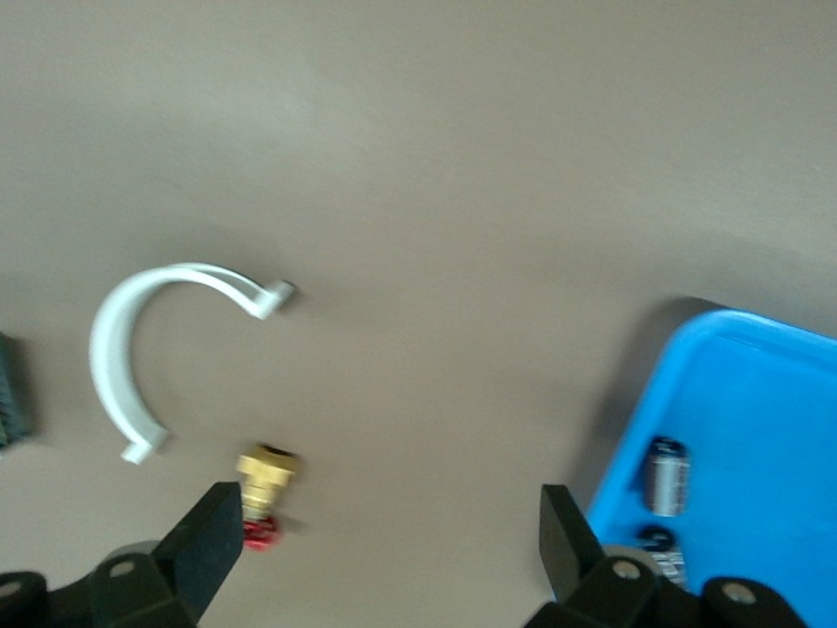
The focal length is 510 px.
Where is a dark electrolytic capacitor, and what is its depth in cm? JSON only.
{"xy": [667, 463], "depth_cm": 33.5}
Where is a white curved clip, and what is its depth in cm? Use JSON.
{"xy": [114, 321], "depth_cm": 38.2}
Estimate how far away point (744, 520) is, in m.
0.371
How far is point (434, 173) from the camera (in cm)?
34.2
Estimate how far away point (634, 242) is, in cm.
33.6
